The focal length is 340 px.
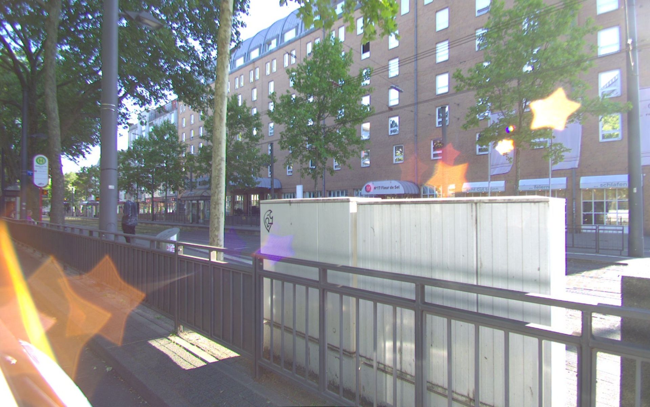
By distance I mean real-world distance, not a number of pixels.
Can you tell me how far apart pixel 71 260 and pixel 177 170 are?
3436 cm

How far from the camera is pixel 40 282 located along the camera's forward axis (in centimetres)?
637

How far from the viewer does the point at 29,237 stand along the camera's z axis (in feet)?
35.5

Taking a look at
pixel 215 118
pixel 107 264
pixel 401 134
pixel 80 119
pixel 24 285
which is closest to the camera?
pixel 215 118

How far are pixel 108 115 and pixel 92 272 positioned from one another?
276 cm

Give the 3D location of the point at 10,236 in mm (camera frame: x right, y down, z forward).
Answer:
(-14139, 1511, 15428)

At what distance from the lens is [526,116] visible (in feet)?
45.5

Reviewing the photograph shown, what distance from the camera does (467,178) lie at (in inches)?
1095

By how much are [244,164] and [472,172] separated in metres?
19.4

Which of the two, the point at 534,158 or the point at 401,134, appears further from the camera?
the point at 401,134

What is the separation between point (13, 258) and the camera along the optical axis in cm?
951

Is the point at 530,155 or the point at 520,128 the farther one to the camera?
the point at 530,155

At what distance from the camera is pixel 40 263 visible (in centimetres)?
864

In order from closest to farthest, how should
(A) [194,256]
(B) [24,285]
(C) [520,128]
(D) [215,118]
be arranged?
(D) [215,118] < (B) [24,285] < (A) [194,256] < (C) [520,128]

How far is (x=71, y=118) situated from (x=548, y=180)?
1218 inches

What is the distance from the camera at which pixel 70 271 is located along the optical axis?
7398 millimetres

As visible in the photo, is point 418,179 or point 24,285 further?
point 418,179

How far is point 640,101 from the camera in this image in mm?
11506

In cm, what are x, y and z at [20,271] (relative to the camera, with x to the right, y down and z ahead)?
(-678, 151, 766)

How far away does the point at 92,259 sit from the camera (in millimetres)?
5929

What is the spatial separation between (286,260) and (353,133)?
10699mm

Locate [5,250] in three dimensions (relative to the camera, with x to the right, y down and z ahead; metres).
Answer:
(-10.93, 1.62, 11.75)

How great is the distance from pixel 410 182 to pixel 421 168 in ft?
5.10
